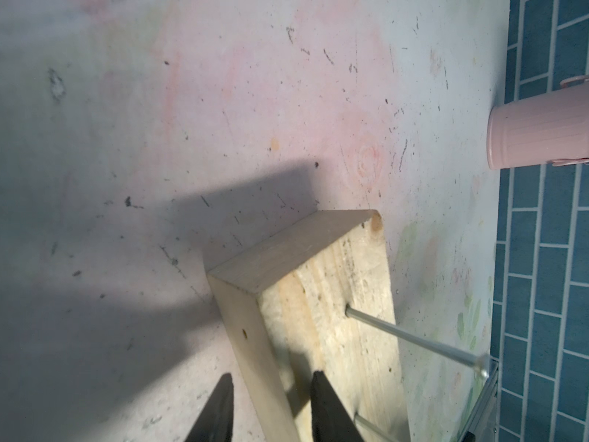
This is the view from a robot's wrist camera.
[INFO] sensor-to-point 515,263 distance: 55.3 centimetres
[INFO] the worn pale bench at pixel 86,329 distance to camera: 7.4 centimetres
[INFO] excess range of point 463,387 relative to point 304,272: 32.3 centimetres
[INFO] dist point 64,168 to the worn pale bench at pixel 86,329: 4.9 centimetres
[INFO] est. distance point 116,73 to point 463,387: 55.2 centimetres
